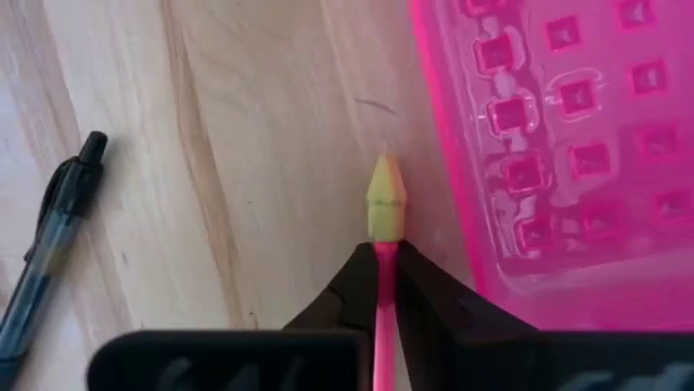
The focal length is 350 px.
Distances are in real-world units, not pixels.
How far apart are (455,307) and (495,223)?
1.60 inches

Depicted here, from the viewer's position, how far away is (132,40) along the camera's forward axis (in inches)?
4.39

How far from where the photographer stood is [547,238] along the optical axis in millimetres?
96

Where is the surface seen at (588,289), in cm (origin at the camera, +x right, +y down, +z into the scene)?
(6.5, 2.5, 9.5)

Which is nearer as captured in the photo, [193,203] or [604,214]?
[604,214]

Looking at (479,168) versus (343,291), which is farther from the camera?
(479,168)

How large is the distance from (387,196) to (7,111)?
137mm

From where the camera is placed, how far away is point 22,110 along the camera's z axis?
12.3 cm

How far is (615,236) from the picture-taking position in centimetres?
9.3

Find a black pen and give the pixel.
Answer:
(49, 239)

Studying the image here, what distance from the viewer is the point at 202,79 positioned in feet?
0.360

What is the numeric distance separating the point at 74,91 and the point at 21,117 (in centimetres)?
2.4

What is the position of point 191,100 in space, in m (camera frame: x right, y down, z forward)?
(-0.050, -0.031, 0.111)

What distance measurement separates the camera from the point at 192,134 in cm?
11.3

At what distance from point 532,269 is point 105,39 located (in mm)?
149

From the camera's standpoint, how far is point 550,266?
97 mm

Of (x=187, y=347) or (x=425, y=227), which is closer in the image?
(x=187, y=347)

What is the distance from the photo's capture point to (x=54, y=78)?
0.389 feet
